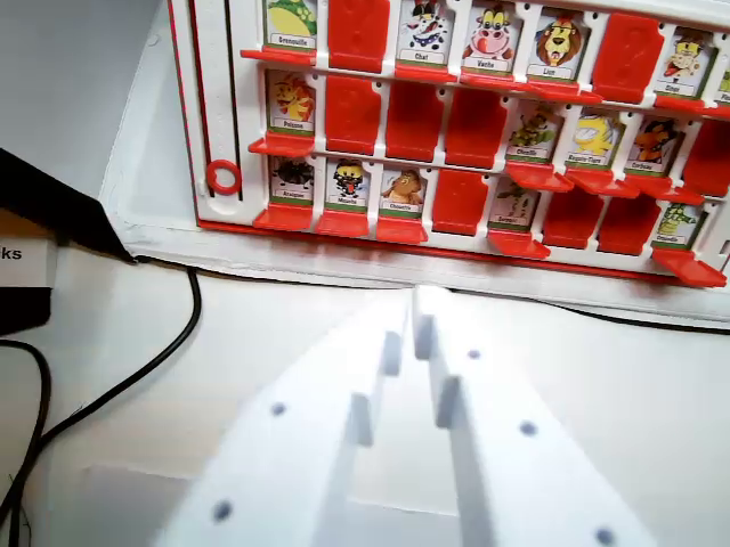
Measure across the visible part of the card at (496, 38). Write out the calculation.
Real size ≈ 2.4 cm
Edge pixels: (468, 33), (518, 42)
Size in pixels = √((518 − 468)² + (42 − 33)²) = 51 px
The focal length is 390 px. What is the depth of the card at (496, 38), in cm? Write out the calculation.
Distance from the camera = focal length × real size ÷ size in pixels = 390 × 2.4 ÷ 51 = 18.4 cm
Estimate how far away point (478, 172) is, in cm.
21.5
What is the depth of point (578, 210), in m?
0.22
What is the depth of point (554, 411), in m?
0.23
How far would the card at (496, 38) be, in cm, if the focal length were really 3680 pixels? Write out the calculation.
Distance from the camera = focal length × real size ÷ size in pixels = 3680 × 2.4 ÷ 51 = 173.2 cm
